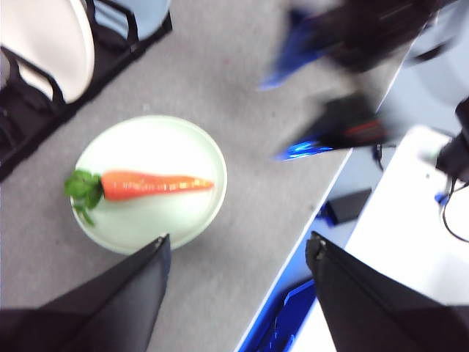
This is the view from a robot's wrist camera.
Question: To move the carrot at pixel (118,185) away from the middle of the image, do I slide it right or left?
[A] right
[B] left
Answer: B

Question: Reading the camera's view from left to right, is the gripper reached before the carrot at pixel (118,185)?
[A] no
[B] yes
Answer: A

